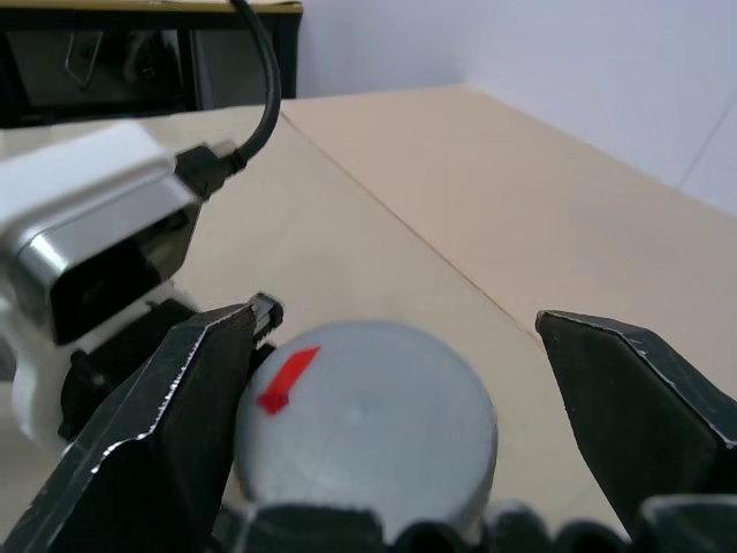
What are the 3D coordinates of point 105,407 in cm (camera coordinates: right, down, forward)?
(-3.4, 1.8, 6.1)

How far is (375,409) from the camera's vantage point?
3.22 inches

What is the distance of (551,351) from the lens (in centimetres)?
9.5

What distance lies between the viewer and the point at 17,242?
0.10 meters

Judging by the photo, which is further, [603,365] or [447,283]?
[447,283]

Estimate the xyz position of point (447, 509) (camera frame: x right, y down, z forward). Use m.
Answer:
(0.013, 0.036, 0.069)

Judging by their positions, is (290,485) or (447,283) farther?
(447,283)

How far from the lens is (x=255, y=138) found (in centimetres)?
15.9

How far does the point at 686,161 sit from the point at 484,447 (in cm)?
64.3

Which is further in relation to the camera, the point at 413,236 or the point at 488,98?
the point at 488,98

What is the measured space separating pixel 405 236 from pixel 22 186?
1.118ft

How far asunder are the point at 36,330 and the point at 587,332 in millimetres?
134

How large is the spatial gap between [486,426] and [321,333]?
0.118 feet

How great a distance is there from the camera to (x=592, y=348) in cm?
8.1

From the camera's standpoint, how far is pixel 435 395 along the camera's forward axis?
85mm

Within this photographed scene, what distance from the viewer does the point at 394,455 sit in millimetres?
77

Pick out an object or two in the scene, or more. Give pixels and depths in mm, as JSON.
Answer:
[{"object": "grey lid", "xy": [369, 421], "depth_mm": 80}]

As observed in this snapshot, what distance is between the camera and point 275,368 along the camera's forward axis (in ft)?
0.29
